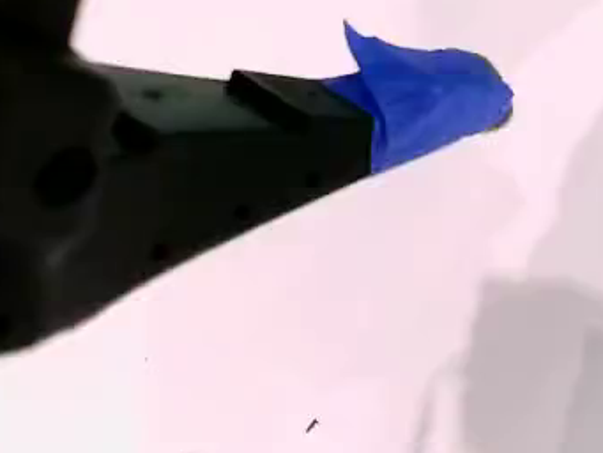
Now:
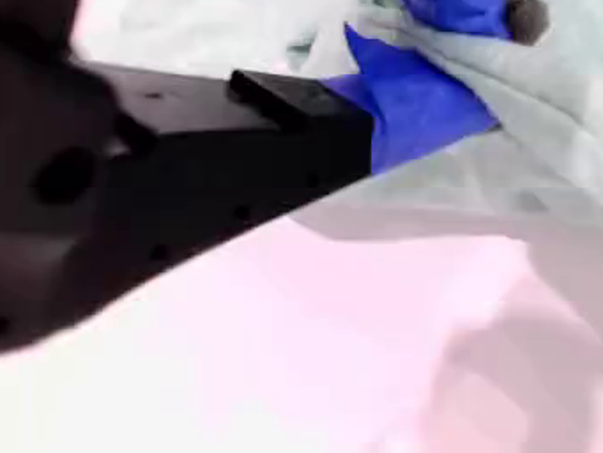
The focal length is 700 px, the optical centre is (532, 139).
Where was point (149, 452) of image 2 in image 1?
[236, 287]
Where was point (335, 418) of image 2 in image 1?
[425, 210]
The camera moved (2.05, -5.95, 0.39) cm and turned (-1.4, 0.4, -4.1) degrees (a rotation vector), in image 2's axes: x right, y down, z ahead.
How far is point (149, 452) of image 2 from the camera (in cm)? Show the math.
Same point in image 1: (236, 287)
Lens distortion: small
Corrected for the turn = (236, 287) rotated by (1.4, -0.4, 4.1) degrees = (222, 248)
Shift in y = 248 − 452 = -204 px
Pixels from centre = 248 − 139 = 109 px
Depth = (focal length × move down − pixels from centre × move ahead) / shift = (700 × (-5.95) − 109 × 0.39) / (-204) = (-4165 − 42.51) / (-204) = -4207.51 / (-204) = 20.6 cm
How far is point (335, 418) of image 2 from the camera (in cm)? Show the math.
Same point in image 1: (425, 210)
Lens distortion: small
Corrected for the turn = (425, 210) rotated by (1.4, -0.4, 4.1) degrees = (416, 185)
Shift in y = 185 − 418 = -233 px
Pixels from centre = 185 − 139 = 46 px
Depth = (focal length × move down − pixels from centre × move ahead) / shift = (700 × (-5.95) − 46 × 0.39) / (-233) = (-4165 − 17.94) / (-233) = -4182.94 / (-233) = 18.0 cm
